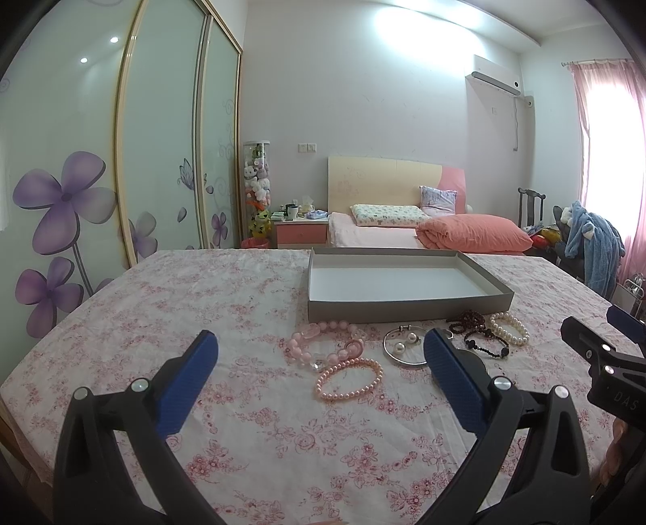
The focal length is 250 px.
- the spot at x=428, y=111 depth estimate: 204.0 cm
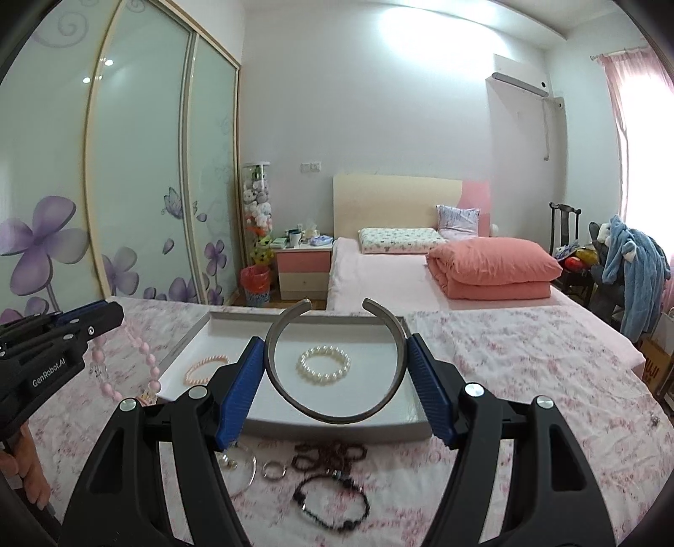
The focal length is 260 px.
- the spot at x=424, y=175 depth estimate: 212.7 cm
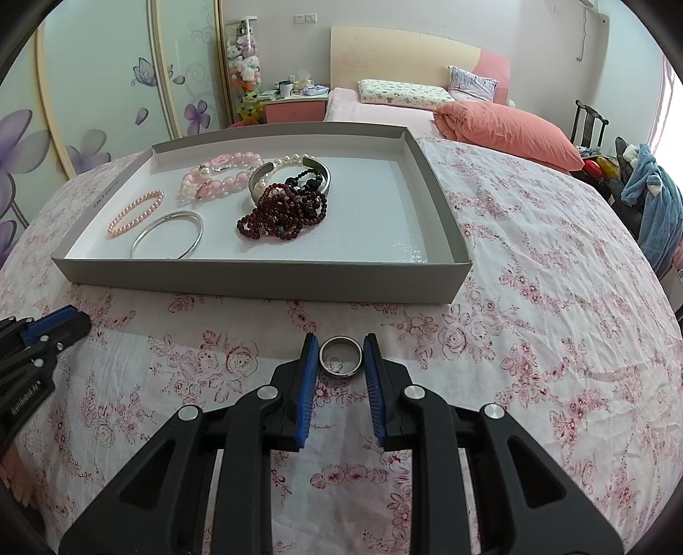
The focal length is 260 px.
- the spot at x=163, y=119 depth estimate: 104.1 cm
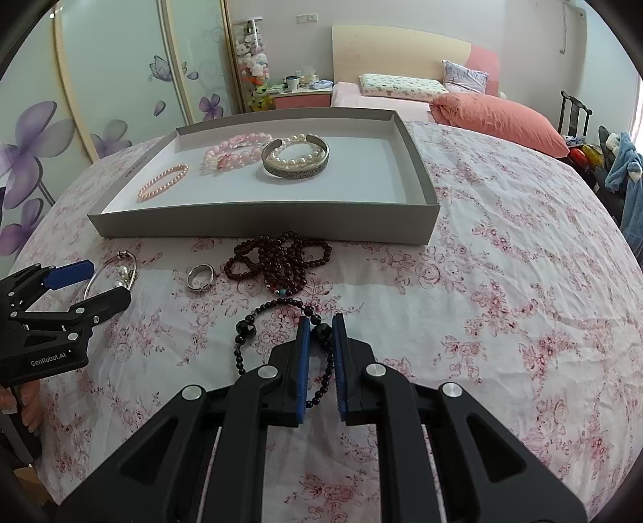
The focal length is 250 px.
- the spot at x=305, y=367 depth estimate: 8.3 cm
